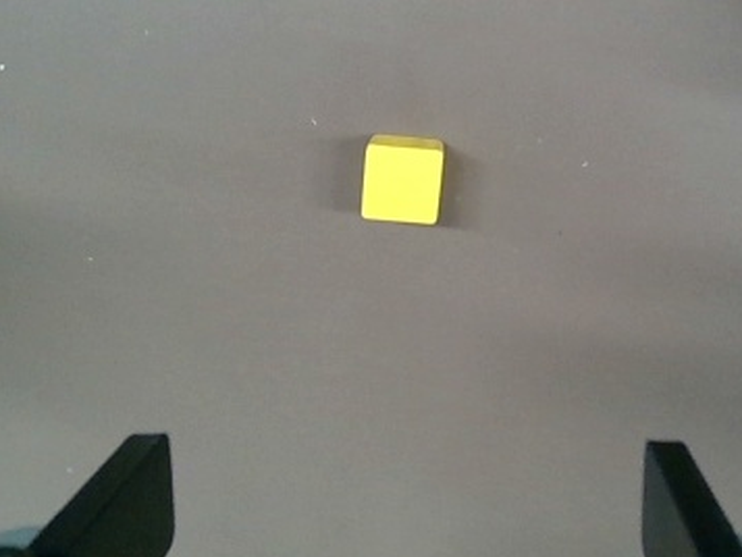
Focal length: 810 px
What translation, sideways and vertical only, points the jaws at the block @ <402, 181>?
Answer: You point straight at the block @ <402, 181> after moving 29 mm left and 9 mm up.
